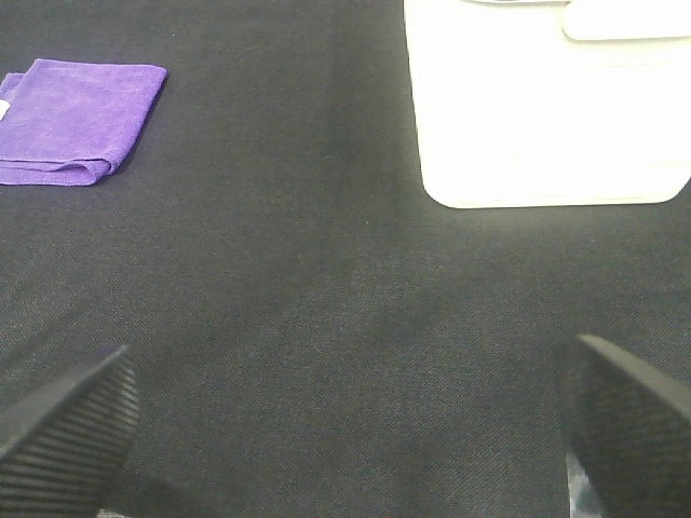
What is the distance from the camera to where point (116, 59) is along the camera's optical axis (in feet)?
2.027

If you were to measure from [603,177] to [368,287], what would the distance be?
0.200 meters

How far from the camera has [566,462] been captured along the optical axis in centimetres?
33.3

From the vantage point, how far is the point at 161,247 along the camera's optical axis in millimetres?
450

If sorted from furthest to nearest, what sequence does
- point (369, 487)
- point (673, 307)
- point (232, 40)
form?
point (232, 40), point (673, 307), point (369, 487)

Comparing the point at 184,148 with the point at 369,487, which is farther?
the point at 184,148

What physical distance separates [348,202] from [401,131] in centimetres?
10.5

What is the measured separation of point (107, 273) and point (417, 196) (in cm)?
26.4

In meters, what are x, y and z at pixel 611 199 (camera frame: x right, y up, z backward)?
(0.218, 0.034, -0.446)

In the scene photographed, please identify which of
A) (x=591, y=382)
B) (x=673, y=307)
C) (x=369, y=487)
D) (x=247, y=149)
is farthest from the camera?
(x=247, y=149)

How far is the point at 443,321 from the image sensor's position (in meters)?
0.396

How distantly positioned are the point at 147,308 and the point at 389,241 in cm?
19.6

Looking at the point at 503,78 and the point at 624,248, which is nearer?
the point at 503,78

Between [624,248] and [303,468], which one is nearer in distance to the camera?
[303,468]

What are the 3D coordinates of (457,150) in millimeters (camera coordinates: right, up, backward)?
(84, 67, -405)

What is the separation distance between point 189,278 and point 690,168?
1.291 feet

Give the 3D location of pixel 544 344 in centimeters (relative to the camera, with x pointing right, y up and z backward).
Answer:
(13.9, -7.3, -38.1)

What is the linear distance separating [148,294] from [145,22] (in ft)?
1.320

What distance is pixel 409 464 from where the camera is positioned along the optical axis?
1.104 feet

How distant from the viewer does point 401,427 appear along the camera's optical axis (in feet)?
1.149

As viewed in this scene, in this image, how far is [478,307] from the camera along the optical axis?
402 mm

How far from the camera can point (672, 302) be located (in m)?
0.396

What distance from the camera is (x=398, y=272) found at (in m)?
0.425
